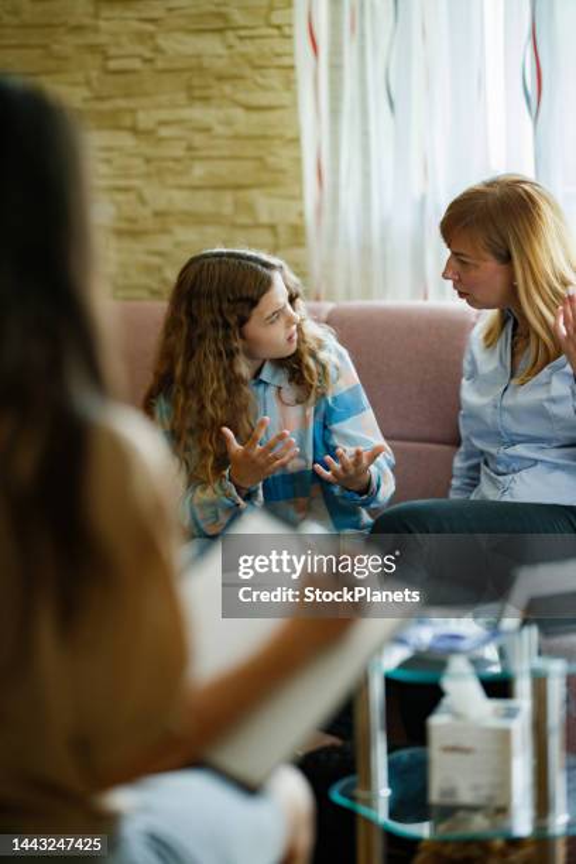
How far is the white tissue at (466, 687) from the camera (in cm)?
214.0
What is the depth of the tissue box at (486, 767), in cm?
211.9
